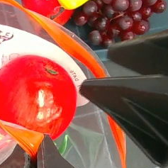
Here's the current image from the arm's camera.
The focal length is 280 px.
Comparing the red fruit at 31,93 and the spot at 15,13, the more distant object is the red fruit at 31,93.
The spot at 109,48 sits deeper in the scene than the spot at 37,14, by 45 mm.
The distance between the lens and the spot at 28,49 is 222 mm.
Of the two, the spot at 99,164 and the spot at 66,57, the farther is the spot at 99,164.
